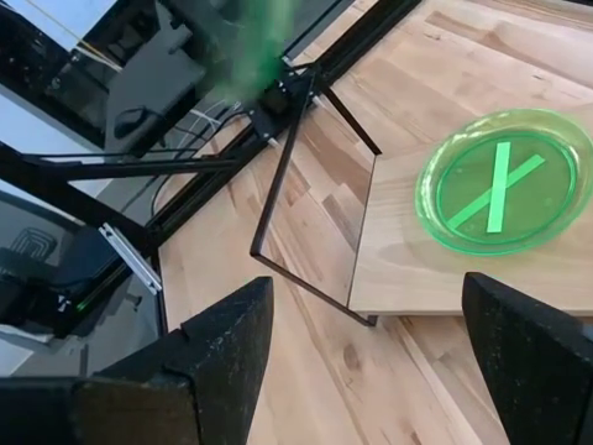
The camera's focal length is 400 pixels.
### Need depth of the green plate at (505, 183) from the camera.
~371 millimeters

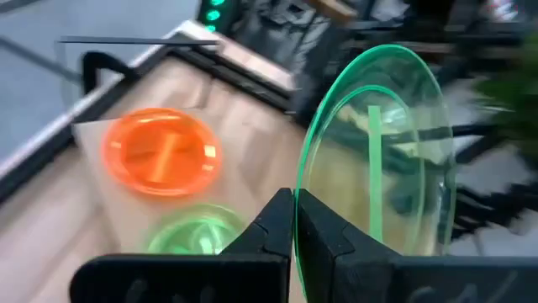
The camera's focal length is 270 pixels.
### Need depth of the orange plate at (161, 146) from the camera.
~409 millimeters

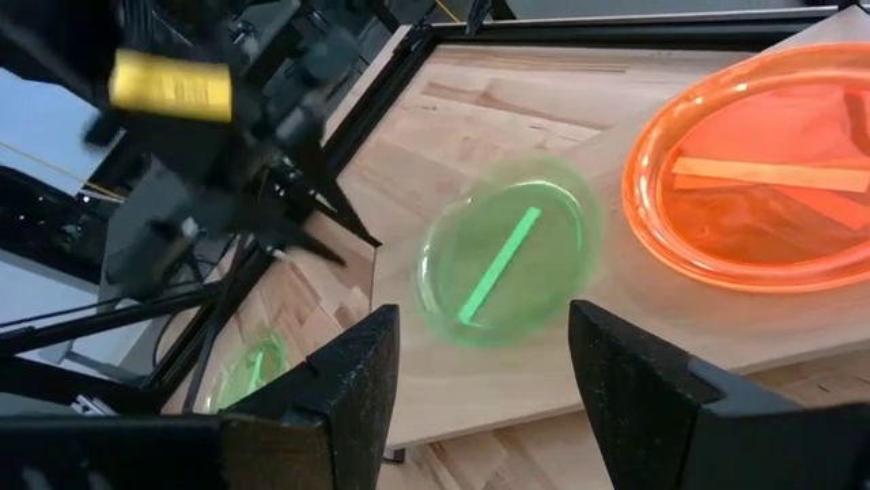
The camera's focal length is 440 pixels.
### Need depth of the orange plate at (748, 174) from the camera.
~257 millimeters

